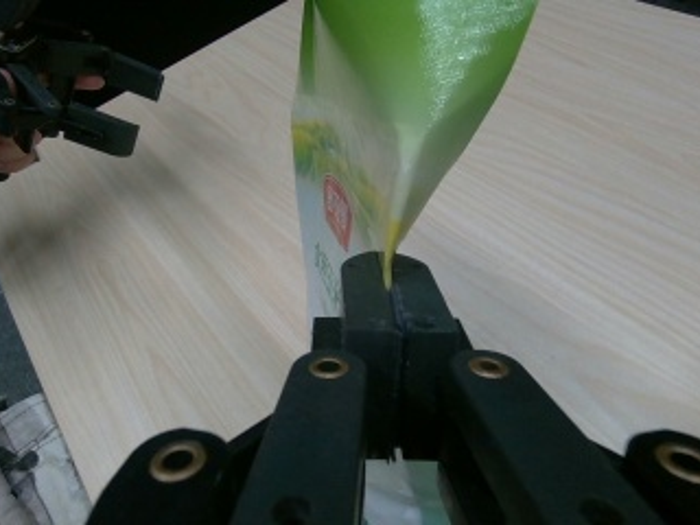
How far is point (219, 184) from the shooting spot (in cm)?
38.9

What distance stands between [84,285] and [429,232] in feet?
0.83

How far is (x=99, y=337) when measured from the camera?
1.036ft

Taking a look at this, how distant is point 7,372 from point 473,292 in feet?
4.16

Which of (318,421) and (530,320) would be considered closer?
(318,421)

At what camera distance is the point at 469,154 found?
36.6 centimetres

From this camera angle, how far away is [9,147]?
321 millimetres

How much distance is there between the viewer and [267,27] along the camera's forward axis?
0.53 meters

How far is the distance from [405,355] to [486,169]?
0.30 meters

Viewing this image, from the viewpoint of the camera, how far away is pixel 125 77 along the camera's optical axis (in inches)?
14.24

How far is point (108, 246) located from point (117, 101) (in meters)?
0.20

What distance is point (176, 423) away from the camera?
0.897 ft

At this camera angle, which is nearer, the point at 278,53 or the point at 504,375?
the point at 504,375

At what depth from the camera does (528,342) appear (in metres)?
0.27

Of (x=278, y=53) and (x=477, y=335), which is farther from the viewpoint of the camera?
(x=278, y=53)

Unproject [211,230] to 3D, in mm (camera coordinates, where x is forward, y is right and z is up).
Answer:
(360, -106, 24)

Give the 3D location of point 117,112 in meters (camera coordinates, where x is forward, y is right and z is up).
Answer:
(0.477, -0.238, 0.153)

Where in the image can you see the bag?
[390, 121]
